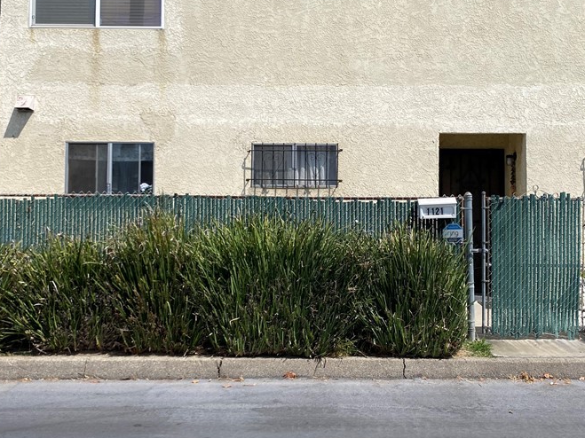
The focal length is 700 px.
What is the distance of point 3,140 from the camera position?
10.6m

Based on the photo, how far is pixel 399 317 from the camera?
7.23 meters

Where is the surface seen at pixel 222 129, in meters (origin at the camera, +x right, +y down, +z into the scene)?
(-1.03, -1.33, 10.40)

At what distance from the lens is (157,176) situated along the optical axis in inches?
412

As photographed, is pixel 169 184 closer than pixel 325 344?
No

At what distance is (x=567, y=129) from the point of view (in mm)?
10155

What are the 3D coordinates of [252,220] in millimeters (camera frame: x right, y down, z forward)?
(-431, 11, 7708)

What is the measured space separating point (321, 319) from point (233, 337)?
36.6 inches

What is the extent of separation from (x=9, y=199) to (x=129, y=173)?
6.68 feet

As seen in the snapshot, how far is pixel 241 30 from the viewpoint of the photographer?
34.1 feet

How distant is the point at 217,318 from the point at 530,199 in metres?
3.77

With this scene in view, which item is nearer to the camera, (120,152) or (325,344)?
(325,344)

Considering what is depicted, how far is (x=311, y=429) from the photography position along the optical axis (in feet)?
18.7

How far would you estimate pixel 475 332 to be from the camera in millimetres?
8063

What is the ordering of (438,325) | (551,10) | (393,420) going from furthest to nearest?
(551,10)
(438,325)
(393,420)

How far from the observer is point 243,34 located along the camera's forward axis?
34.1 feet

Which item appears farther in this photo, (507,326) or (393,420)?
(507,326)

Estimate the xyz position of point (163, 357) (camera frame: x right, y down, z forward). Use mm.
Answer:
(-1307, 1411, 7372)

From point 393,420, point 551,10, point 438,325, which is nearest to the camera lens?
point 393,420

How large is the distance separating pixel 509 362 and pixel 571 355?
0.73m

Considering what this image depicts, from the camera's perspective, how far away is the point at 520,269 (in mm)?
7994

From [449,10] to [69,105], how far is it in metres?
5.84

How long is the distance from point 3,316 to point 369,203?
418 centimetres
